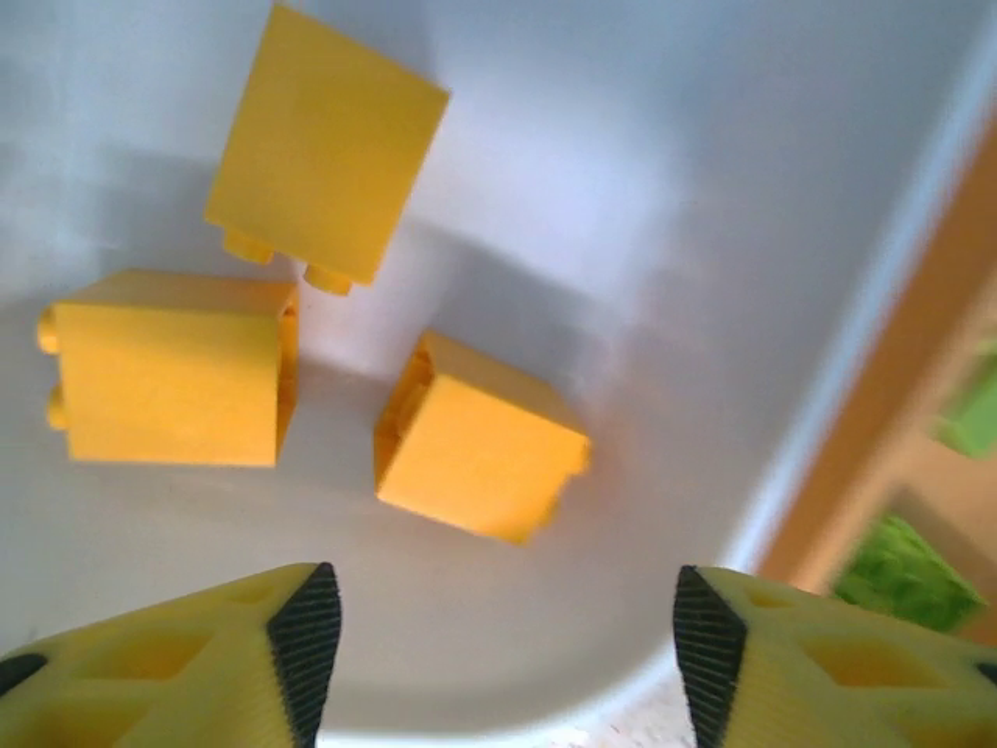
Compared with the orange tub at column 865, row 454, the green brick at column 912, row 569 is, in distance from the camera, farther.
Vertical direction of the green brick at column 912, row 569 from the orange tub at column 865, row 454 in the frame: down
Moving the white tub at column 656, row 187 over to the green brick at column 912, row 569 requires a horizontal shift in the frame to the right.
In the camera's frame, moving the white tub at column 656, row 187 to where the orange tub at column 865, row 454 is takes 3 centimetres right, 6 centimetres down and 3 centimetres back.
